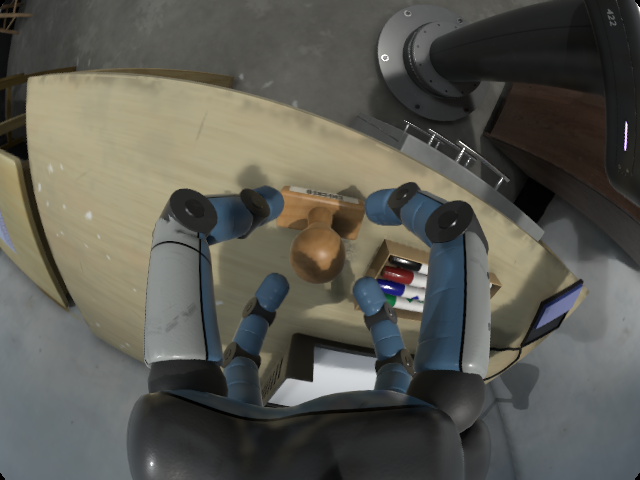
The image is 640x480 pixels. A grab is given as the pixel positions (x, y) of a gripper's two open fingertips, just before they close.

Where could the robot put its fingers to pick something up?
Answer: [[275, 234], [361, 239]]

